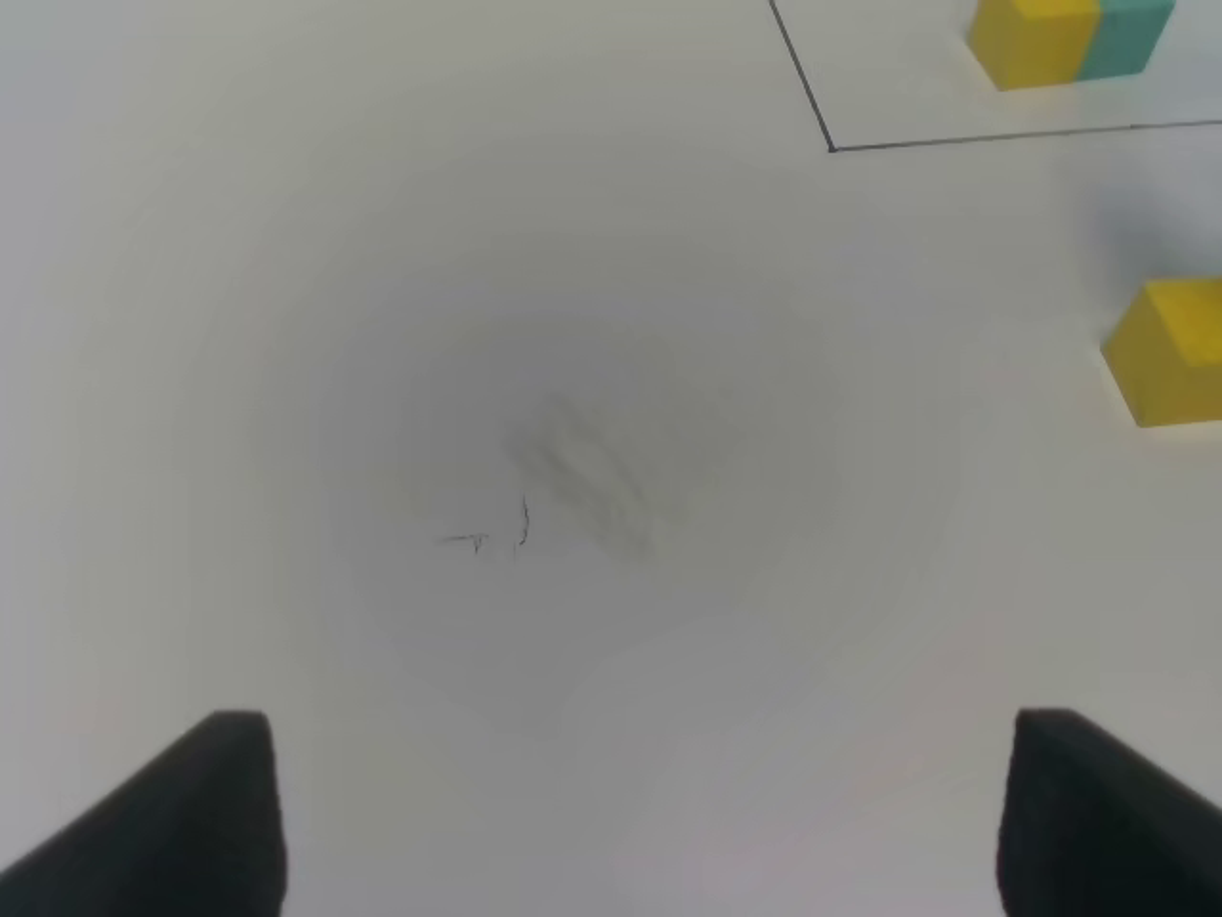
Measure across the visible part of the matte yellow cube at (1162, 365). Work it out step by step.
Physical size ≈ 5.3 cm
Endpoints: (1162, 281), (1162, 425)
Size in pixels = 425 - 281 = 144 px
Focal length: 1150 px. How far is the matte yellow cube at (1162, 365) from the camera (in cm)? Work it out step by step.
Depth = focal length * physical size / size in pixels = 1150 * 5.3 / 144 = 42.3 cm
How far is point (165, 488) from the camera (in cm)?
39.8
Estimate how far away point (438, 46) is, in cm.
54.6
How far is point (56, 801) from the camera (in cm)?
33.4
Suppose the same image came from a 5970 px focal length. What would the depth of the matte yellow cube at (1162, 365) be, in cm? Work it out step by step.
Depth = focal length * physical size / size in pixels = 5970 * 5.3 / 144 = 219.7 cm
